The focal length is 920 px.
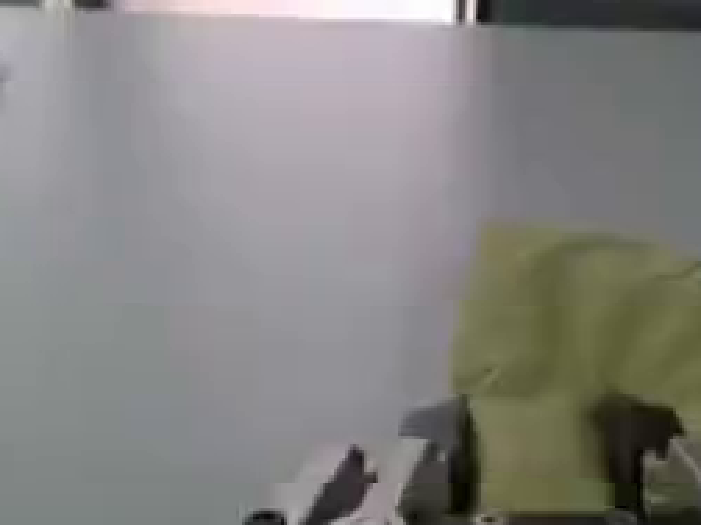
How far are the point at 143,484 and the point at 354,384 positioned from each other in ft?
0.195

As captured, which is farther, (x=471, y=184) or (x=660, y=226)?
(x=471, y=184)

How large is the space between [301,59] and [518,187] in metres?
0.195

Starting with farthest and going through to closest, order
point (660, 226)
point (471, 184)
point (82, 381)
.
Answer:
point (471, 184) > point (660, 226) > point (82, 381)

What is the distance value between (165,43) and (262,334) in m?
0.317

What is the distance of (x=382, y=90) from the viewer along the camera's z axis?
46.7 cm

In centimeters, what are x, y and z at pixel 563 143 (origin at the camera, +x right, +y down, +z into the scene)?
(9.6, -5.3, 40.1)

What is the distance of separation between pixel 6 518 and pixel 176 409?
46 mm

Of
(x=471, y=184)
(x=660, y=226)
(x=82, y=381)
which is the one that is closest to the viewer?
(x=82, y=381)

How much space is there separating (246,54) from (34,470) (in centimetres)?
33.7

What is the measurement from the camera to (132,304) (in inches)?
11.37

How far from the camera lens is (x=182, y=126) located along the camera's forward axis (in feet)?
1.375

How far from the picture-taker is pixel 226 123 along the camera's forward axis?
1.387 ft

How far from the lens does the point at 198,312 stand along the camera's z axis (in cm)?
28.3

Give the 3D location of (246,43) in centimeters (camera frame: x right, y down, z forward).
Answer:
(-5.9, -12.8, 54.1)

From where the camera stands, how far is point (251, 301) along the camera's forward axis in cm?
28.9

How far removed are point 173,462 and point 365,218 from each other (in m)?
0.137

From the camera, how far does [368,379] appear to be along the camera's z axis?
9.88 inches

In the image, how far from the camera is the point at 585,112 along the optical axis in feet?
1.438

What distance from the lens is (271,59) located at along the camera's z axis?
0.509m

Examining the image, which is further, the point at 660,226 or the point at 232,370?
the point at 660,226

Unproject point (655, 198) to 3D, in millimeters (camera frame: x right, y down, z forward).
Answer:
(120, -25, 349)
